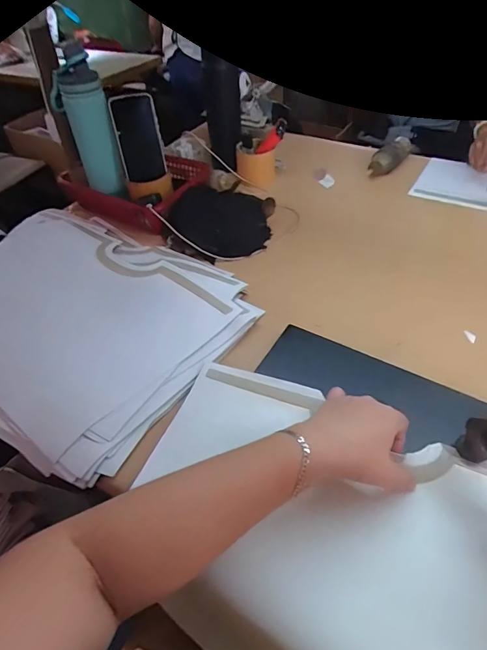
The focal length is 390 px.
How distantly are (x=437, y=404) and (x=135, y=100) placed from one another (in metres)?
0.673

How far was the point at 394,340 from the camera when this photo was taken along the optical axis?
1.831 ft

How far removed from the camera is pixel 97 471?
42.3 cm

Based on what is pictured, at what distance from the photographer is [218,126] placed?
825 mm

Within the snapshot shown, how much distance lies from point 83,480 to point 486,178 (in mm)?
879

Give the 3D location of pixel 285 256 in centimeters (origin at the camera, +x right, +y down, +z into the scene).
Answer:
(7.2, -11.6, 66.8)

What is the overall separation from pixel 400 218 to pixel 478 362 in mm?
335

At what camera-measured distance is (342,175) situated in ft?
2.772

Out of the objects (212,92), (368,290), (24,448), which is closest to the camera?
(24,448)

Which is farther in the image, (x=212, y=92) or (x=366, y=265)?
(x=212, y=92)

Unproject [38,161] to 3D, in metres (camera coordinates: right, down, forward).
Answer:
(-0.861, -0.686, 1.639)

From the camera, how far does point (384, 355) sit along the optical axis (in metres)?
0.541

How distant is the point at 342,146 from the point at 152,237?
522 mm

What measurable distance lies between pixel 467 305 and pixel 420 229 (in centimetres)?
19.1

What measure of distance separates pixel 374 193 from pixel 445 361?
41.9 cm

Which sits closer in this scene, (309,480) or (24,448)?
(309,480)

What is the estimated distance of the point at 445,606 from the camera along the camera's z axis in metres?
0.322

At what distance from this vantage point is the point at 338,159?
879mm

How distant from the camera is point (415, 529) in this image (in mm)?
349

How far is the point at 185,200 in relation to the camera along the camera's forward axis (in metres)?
0.705

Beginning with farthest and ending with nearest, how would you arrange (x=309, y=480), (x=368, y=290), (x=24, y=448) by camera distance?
(x=368, y=290) → (x=24, y=448) → (x=309, y=480)

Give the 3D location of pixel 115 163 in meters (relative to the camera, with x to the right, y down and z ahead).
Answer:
(-0.235, -0.297, 0.718)

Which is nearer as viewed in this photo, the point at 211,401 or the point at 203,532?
the point at 203,532
